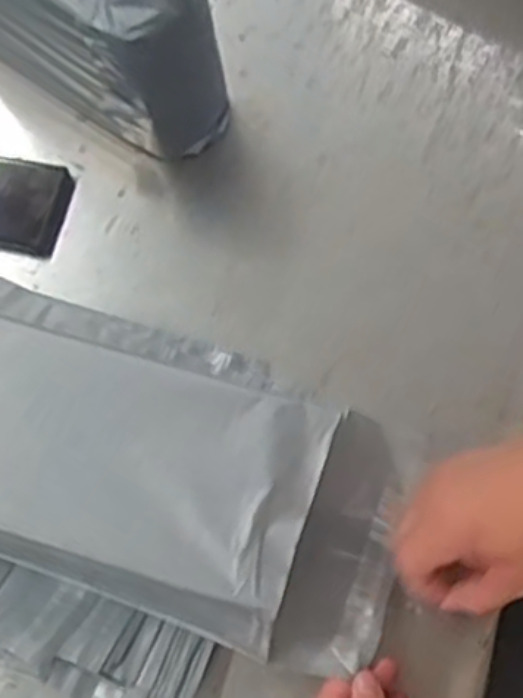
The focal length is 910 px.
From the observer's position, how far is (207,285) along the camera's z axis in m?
0.729

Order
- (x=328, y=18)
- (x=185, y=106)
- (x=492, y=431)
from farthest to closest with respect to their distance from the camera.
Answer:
(x=328, y=18) → (x=185, y=106) → (x=492, y=431)

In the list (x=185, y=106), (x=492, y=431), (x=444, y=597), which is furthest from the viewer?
(x=185, y=106)

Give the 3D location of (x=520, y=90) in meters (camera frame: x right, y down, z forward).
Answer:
(0.222, -0.218, 0.773)

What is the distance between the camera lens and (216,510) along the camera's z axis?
0.539m

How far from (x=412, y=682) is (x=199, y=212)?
1.325 feet

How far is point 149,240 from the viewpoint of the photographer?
74.8 cm

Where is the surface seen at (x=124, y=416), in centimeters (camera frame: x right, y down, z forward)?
(-8.3, 4.3, 56.8)

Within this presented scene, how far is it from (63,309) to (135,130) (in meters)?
0.156

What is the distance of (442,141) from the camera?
2.507 ft

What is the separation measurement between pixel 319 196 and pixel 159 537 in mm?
326

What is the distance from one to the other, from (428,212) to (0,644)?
0.445m

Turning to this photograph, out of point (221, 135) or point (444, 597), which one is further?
point (221, 135)

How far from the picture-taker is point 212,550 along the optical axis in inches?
20.86

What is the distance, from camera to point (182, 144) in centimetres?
74.7

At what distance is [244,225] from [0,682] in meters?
0.384

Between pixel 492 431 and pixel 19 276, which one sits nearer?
pixel 492 431

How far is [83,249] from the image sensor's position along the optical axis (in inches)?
29.20

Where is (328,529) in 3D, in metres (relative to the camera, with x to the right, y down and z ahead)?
(0.047, 0.127, 0.622)

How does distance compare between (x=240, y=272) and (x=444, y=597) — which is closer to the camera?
(x=444, y=597)

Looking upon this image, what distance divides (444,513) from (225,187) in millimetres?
359

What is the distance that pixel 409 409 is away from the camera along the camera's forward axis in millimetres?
656

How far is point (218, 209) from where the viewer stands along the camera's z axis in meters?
0.760
